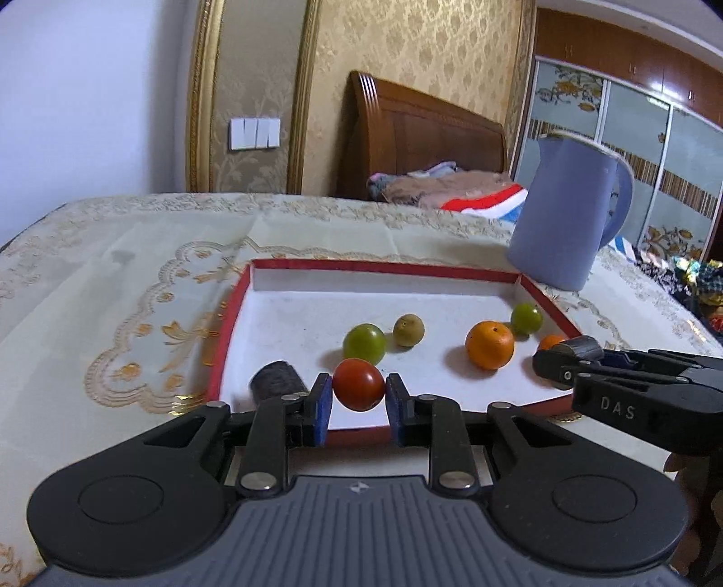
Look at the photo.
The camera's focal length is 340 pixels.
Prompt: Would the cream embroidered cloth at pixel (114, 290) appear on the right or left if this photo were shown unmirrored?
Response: left

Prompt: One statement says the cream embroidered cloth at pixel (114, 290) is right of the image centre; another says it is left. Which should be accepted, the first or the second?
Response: the second

